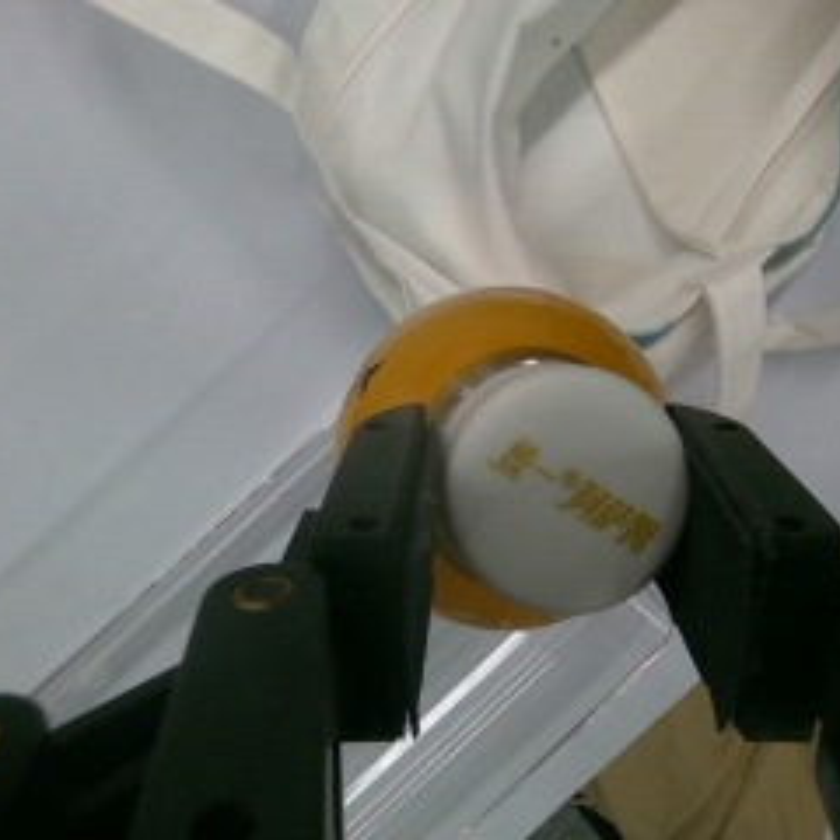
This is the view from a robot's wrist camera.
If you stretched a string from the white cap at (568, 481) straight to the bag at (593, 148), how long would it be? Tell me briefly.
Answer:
Straight line: 31.0 centimeters.
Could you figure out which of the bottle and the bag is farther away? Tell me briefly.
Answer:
That's the bag.
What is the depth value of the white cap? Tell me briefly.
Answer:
Its depth is about 9.2 centimeters.
